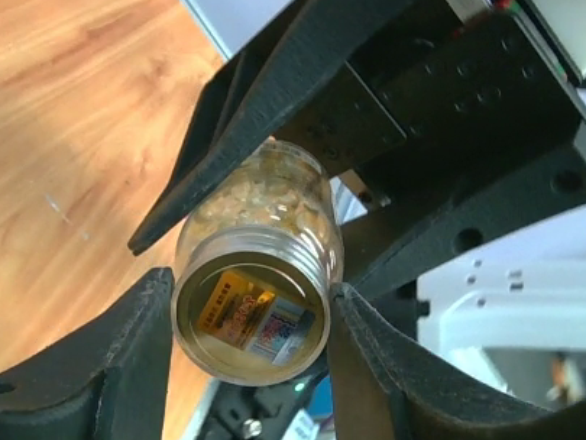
* **depth at the point at <515, 167>:** 0.17 m
* **the point at <35, 319> distance from viewpoint:** 0.34 m
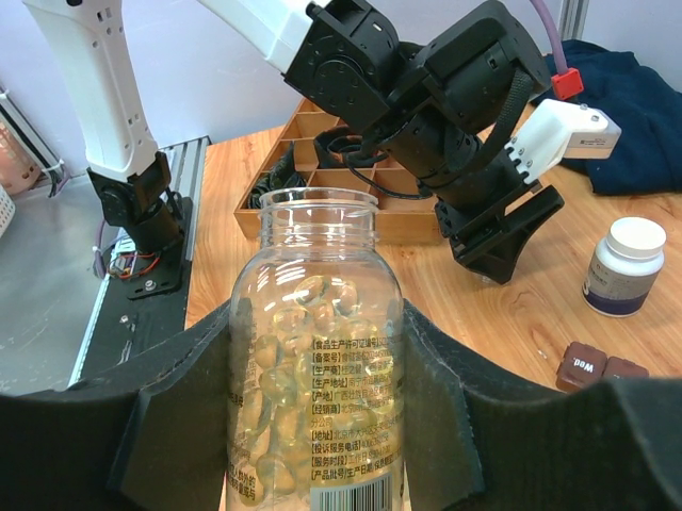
* **depth at the point at <601, 19>:** 0.71 m
* **the point at <263, 134> distance from viewpoint:** 0.78 m
